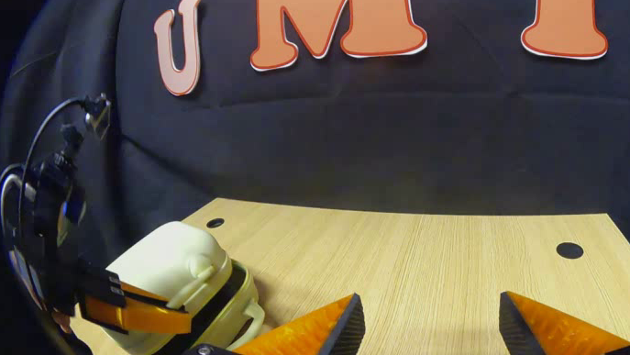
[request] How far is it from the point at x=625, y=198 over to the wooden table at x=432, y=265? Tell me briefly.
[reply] Around 17.0 inches.
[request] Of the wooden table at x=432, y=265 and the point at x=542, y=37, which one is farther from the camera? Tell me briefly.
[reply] the wooden table at x=432, y=265
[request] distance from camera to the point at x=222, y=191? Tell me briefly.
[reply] The point at x=222, y=191 sits about 32.9 inches away.
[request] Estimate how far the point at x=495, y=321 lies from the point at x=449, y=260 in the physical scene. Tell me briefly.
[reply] Close to 6.2 inches.
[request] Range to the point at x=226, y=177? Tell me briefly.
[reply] 31.1 inches or so.
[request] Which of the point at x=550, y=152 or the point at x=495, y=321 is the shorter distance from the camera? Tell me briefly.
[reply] That would be the point at x=495, y=321.
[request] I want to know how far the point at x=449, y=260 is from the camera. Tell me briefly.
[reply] I'd estimate 17.4 inches.
